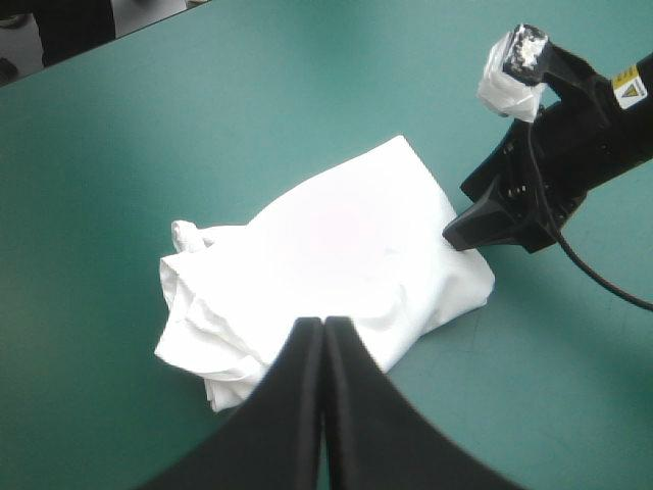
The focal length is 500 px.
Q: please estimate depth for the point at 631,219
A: 46.5 centimetres.
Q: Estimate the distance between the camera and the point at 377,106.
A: 52.6 centimetres.
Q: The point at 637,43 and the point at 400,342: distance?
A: 42.7 centimetres.
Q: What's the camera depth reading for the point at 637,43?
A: 54.6 centimetres.
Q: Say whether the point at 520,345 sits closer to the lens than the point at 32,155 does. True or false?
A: True.
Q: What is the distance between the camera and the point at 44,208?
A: 49.1 centimetres.
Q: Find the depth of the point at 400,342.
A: 38.7 centimetres.
